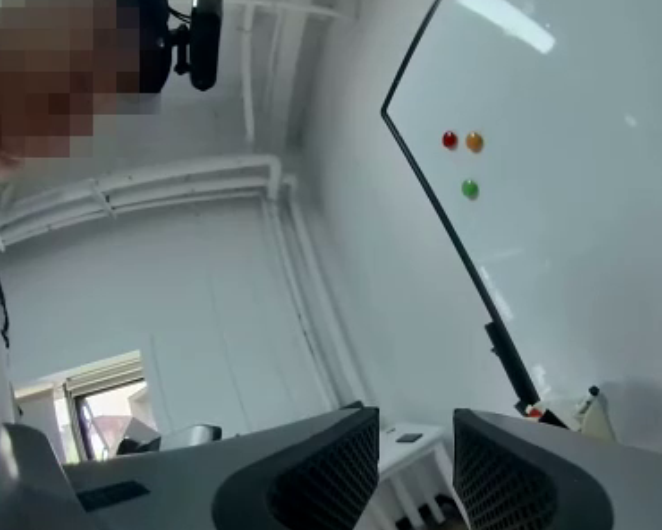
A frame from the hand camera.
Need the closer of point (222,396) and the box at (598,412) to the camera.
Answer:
Point (222,396) and the box at (598,412) differ in depth, and the closer of them is the box at (598,412).
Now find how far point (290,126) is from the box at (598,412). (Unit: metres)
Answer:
From the box at (598,412) to point (290,126) it is 3.02 m.
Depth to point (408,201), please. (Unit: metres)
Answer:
From the viewpoint of this photo, point (408,201) is 1.23 m away.
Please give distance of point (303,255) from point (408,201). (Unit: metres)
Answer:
The distance from point (303,255) to point (408,201) is 1.16 m.
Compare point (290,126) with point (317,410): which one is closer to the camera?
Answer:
For point (290,126) versus point (317,410), closer to the camera is point (317,410).
